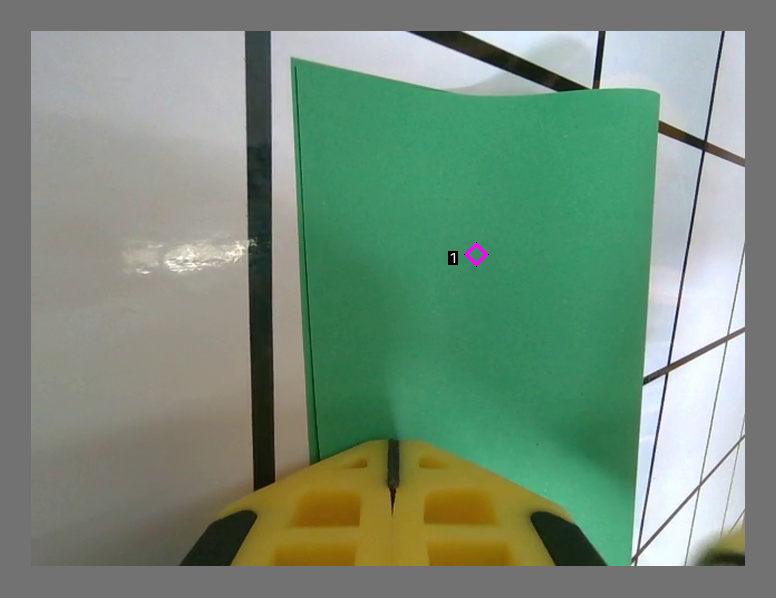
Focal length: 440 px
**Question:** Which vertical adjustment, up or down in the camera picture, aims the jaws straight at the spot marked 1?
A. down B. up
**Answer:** B

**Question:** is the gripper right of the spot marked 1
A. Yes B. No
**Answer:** B

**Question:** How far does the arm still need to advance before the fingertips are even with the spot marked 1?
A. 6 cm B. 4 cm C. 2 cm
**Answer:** C

